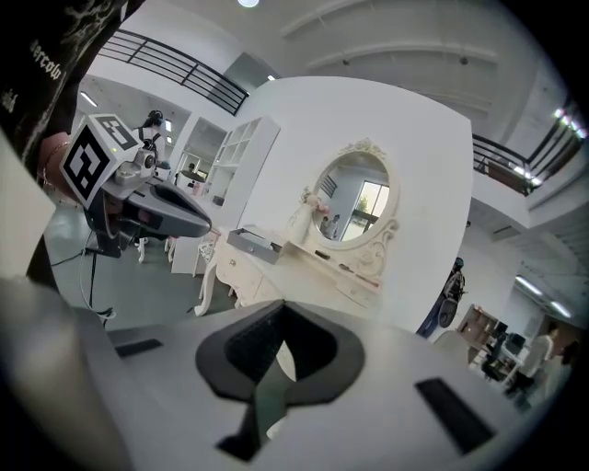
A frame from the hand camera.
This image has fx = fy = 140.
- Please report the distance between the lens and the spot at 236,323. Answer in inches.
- 2.7 inches.
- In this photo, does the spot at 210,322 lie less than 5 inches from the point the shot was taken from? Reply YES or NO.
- YES.
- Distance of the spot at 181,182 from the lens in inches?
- 80.5 inches.
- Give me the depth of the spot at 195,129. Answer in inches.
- 92.3 inches.
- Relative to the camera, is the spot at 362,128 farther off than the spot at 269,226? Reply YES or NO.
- NO.
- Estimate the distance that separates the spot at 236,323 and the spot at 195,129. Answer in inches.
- 154.4 inches.
